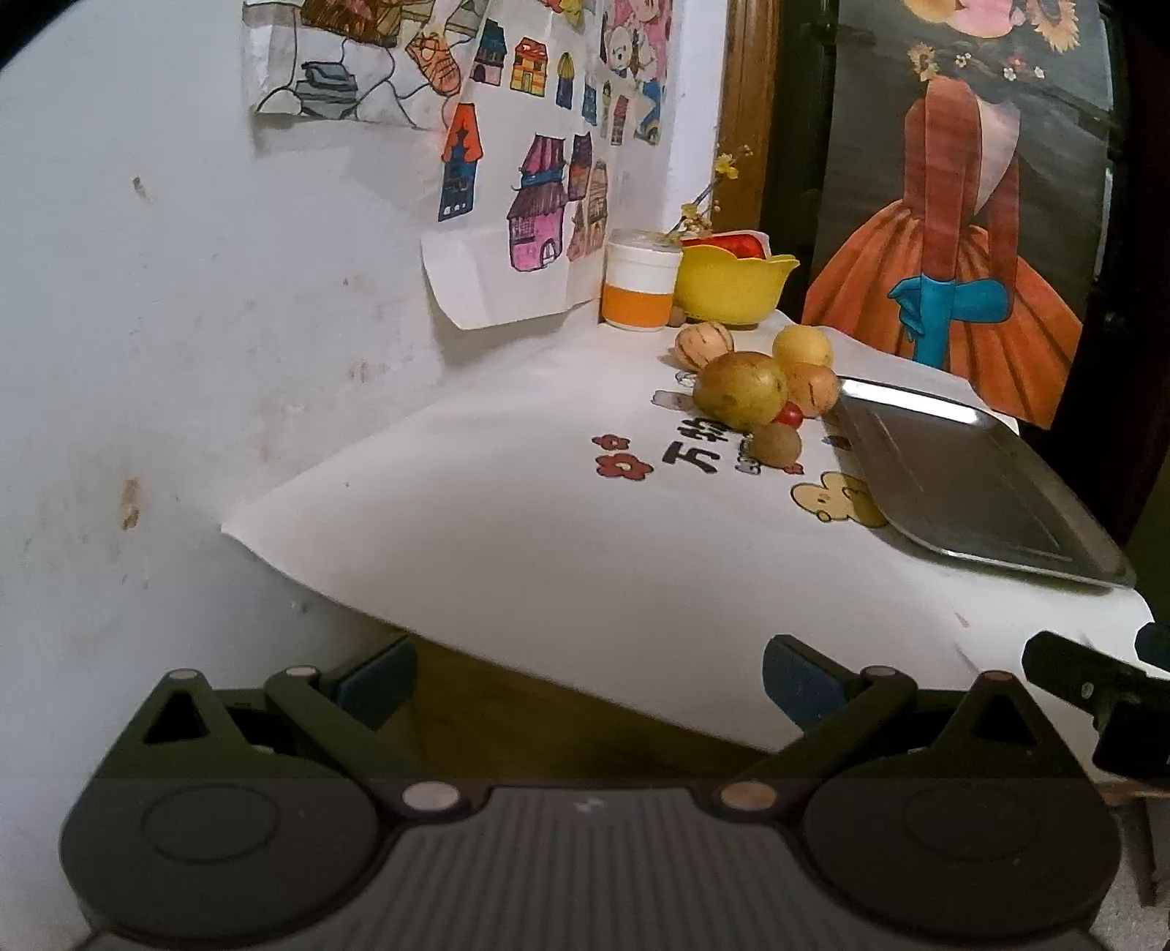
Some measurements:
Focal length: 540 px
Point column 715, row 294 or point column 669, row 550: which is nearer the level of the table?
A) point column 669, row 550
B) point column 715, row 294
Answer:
A
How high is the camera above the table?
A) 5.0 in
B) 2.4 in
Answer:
A
